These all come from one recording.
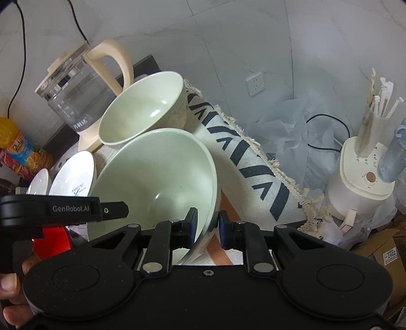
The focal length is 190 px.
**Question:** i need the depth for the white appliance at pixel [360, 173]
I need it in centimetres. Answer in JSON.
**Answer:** {"value_cm": 38.8}

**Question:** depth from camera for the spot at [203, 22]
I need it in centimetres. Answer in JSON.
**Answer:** {"value_cm": 44.3}

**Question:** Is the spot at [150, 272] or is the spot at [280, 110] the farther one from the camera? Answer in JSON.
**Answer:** {"value": "spot at [280, 110]"}

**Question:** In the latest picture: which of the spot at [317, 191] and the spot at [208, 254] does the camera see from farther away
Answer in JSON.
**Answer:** {"value": "spot at [317, 191]"}

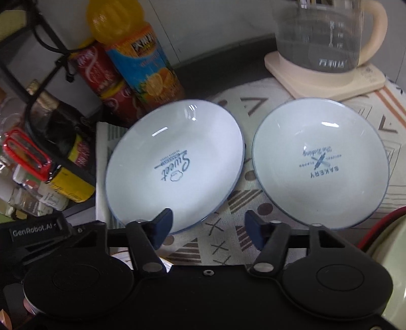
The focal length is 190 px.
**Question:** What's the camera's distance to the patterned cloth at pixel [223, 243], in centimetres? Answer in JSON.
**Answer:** {"value_cm": 19.3}

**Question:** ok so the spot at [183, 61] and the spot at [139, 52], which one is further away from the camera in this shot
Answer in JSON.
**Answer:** {"value": "spot at [183, 61]"}

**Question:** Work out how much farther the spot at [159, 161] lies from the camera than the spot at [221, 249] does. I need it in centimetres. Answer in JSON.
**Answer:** {"value_cm": 8.5}

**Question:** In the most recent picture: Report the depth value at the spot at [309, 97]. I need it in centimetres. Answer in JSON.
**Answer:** {"value_cm": 21.7}

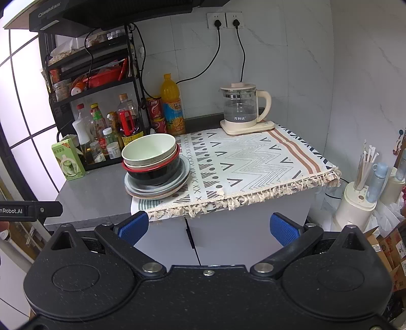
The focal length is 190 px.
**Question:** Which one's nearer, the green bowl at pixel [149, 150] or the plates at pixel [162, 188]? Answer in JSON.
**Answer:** {"value": "plates"}

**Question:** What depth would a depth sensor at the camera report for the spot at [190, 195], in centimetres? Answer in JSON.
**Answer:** {"value_cm": 49.1}

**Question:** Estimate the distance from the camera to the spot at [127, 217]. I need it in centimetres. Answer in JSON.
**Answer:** {"value_cm": 47.2}

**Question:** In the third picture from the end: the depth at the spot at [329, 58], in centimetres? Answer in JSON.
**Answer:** {"value_cm": 50.9}

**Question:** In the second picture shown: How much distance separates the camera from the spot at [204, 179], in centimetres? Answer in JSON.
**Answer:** {"value_cm": 24.0}

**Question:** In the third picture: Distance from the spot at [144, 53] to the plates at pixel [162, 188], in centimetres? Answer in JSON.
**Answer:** {"value_cm": 58.8}

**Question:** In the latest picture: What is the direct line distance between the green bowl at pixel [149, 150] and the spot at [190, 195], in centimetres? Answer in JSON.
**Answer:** {"value_cm": 18.6}

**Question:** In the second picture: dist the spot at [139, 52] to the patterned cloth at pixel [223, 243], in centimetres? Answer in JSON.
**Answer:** {"value_cm": 27.0}

